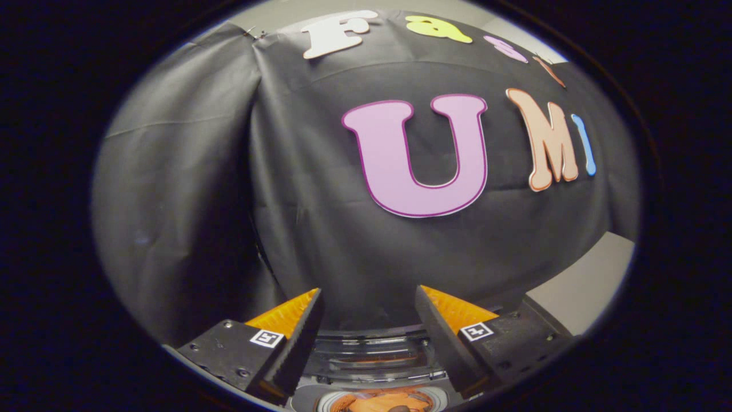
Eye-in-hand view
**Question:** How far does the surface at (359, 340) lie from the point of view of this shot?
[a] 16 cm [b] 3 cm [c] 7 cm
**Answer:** a

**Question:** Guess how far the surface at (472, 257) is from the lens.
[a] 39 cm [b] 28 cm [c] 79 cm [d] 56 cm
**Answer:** a

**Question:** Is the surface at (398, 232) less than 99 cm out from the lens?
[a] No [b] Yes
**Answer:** b

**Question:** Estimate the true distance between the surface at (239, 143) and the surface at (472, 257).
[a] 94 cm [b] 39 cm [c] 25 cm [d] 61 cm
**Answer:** d

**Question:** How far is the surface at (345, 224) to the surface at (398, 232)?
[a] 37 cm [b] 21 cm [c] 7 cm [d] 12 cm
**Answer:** d

